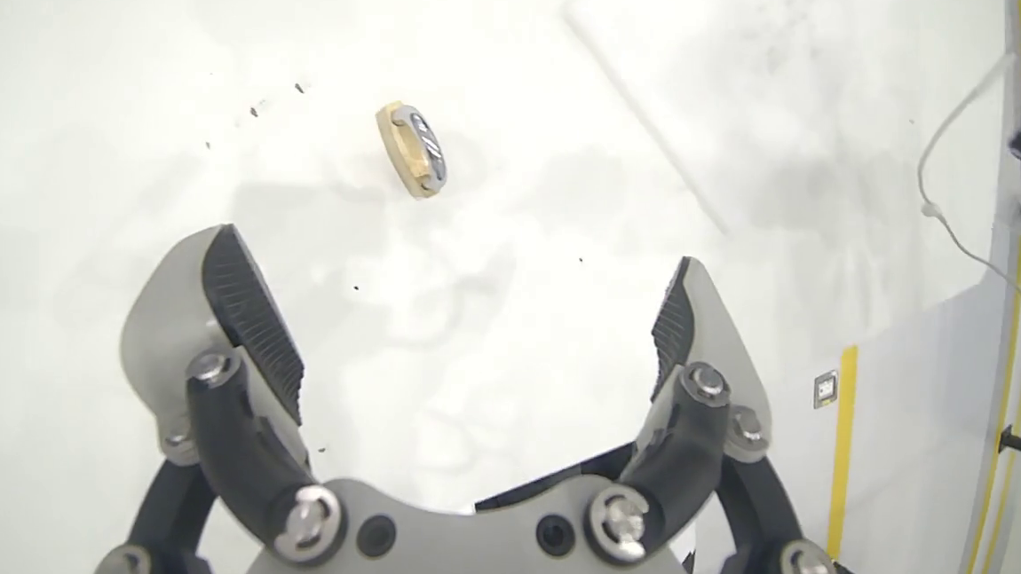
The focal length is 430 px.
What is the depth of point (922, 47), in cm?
36.6
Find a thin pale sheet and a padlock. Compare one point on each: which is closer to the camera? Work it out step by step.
Thin pale sheet: pixel (769, 23), depth ≈ 29.0 cm
Padlock: pixel (414, 151), depth ≈ 19.7 cm
Compare the depths: 19.7 < 29.0
Closer to the camera: padlock
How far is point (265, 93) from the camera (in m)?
0.197
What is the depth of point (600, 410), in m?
0.298
